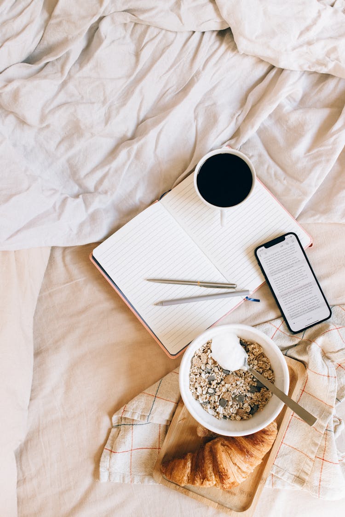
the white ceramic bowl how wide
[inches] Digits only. 6.2
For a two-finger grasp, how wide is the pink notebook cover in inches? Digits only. 11.7
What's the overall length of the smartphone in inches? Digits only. 5.7
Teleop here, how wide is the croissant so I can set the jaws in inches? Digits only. 2.8
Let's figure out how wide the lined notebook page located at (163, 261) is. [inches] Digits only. 5.3
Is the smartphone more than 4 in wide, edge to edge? No.
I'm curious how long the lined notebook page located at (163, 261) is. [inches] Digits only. 8.0
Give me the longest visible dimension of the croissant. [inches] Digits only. 6.4
